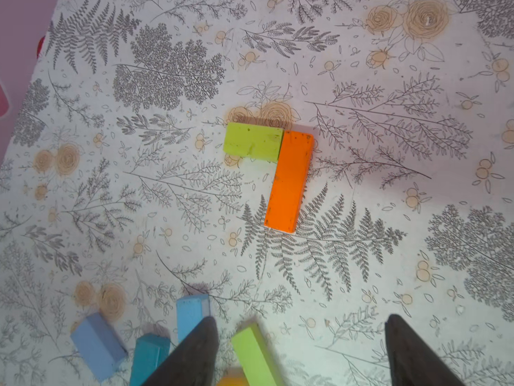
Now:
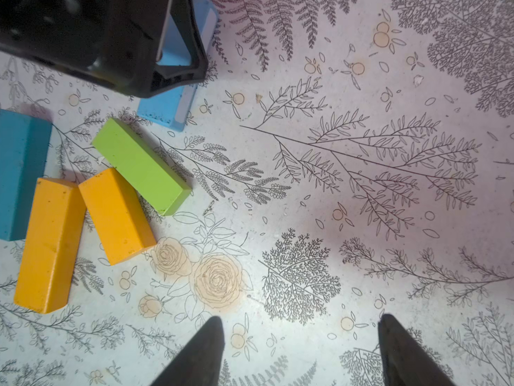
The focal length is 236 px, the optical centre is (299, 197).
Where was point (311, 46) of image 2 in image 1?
[365, 281]
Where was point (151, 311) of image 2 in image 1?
out of view
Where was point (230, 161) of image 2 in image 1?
[309, 375]
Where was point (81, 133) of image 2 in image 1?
hidden
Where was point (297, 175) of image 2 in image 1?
out of view
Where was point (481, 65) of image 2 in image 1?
out of view
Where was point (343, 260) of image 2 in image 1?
out of view
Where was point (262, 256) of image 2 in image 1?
out of view
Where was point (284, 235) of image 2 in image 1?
out of view
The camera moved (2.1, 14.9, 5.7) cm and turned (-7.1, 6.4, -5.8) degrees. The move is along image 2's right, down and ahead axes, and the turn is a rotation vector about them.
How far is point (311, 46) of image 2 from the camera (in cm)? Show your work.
In image 1: (365, 281)
Lens distortion: small, but non-square pixels can throw off triangulation
Depth by eye ≈ 16.9 cm
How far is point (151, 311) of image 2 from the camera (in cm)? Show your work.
In image 1: out of view, so can't triangulate
Depth by eye ≈ 18.2 cm
